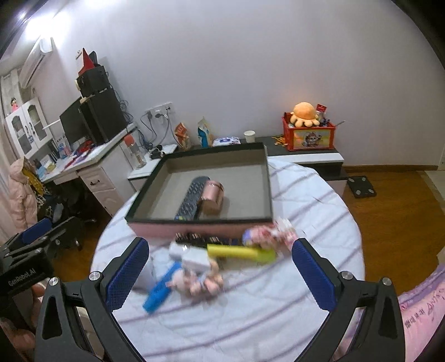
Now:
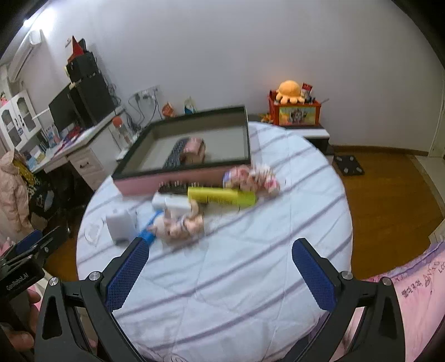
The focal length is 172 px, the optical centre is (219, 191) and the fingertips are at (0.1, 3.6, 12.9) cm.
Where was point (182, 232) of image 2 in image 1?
[202, 290]
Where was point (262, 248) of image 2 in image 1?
[278, 306]
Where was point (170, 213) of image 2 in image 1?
[189, 271]
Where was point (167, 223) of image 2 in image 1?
[186, 281]
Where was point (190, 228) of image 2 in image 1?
[210, 288]
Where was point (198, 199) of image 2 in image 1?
[218, 255]
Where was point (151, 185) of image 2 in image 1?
[167, 232]
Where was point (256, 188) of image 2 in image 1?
[276, 246]
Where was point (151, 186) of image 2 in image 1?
[167, 233]
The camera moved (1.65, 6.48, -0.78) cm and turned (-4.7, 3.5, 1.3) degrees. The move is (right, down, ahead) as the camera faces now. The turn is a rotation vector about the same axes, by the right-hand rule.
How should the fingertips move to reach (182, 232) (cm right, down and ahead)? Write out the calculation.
Same point in image 1: (202, 290)
Lens distortion: too large to triangulate
Depth ≈ 22.6 cm
Right of the camera ≈ -5.1 cm
Down from the camera ≈ 5.6 cm
Offset = (right, down, depth) − fingertips = (-5.1, 5.6, 22.6) − (0.1, 3.6, 12.9) = (-5.2, 2.0, 9.7) cm
Is that point where the fingertips would close? no
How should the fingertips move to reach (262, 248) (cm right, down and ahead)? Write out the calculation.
Same point in image 1: (278, 306)
Lens distortion: too large to triangulate
Depth ≈ 21.0 cm
Right of the camera ≈ 5.6 cm
Down from the camera ≈ 7.5 cm
Offset = (right, down, depth) − fingertips = (5.6, 7.5, 21.0) − (0.1, 3.6, 12.9) = (5.5, 3.9, 8.1) cm
Is that point where the fingertips would close? no
